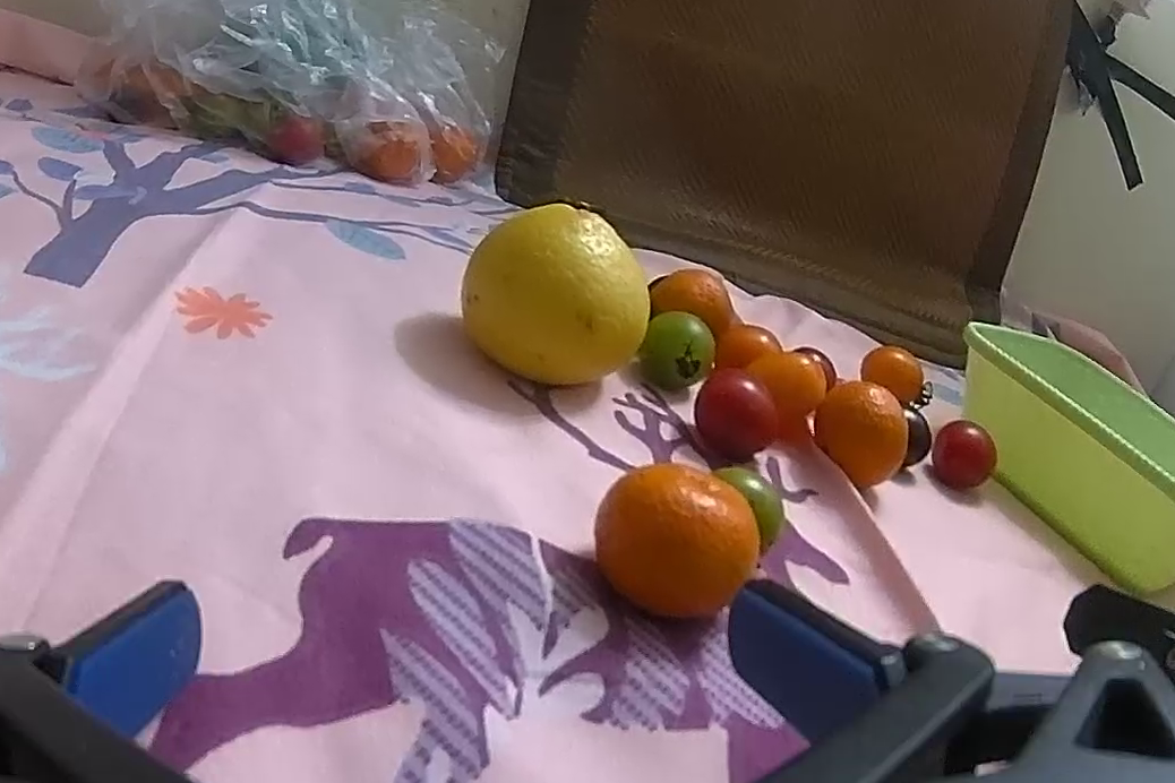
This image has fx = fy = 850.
Q: Is the orange at [678, 536] too wide for the fingers, given they open to 53 mm? Format: JSON
A: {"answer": false}
Q: Hey, can you tell me whether the brown woven cushion at [791, 57] is closer to the camera or farther from it than the orange at [678, 536]? Format: JSON
A: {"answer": "farther"}
Q: Tell me the move, in the camera's own directions (left/right, up/down, forward/back), that brings the green fruit at [678, 343] to where the brown woven cushion at [791, 57] is. In mm, please. Use signs: + is left and up and forward. Format: JSON
A: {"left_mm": -127, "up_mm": 196, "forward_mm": 182}
Q: Which way in the image, up or down, should the robot move the orange at [678, 536] to put it at the green fruit at [678, 343]? Format: JSON
A: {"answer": "up"}
